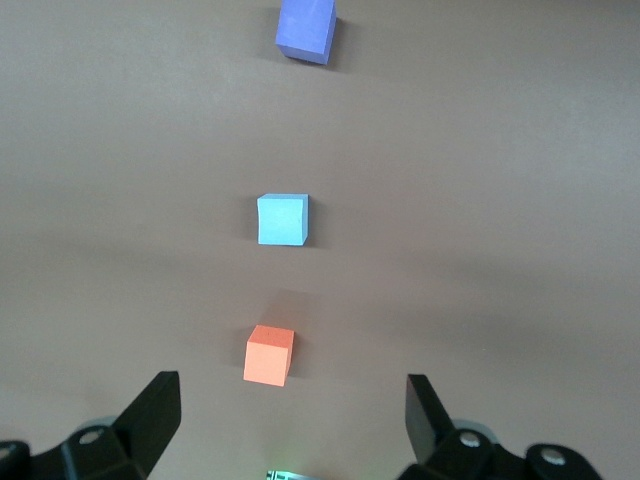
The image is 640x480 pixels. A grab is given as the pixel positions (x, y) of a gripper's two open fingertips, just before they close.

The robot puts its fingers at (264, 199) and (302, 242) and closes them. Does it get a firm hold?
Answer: No

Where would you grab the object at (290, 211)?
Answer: [[256, 217], [312, 219]]

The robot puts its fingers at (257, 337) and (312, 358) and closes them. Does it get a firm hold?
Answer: No

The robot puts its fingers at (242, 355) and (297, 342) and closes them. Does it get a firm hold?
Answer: Yes

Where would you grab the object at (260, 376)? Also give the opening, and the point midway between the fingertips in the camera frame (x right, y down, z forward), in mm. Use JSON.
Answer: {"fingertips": [[243, 349], [296, 358]], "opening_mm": 80, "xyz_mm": [-80, 170, 585]}

